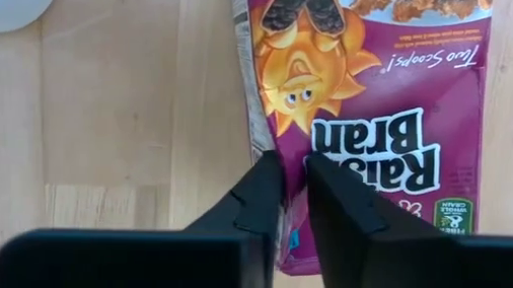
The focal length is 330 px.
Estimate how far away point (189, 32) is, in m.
0.124
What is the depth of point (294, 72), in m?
0.094
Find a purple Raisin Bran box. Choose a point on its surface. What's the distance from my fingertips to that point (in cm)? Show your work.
Where the fingertips would meet: at (290, 166), depth ≈ 11.0 cm
Purple Raisin Bran box: at (369, 75), depth ≈ 9.5 cm
Ahead = object depth − fingertip depth = 9.5 − 11.0 = -1.5 cm
Right of the fingertips ≈ 2.2 cm
Down from the fingertips ≈ -2.9 cm
Total distance = √(ahead² + right² + down²) = √((-1.5)² + 2.2² + (-2.9)²) = 3.9 cm
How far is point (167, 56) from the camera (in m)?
0.124
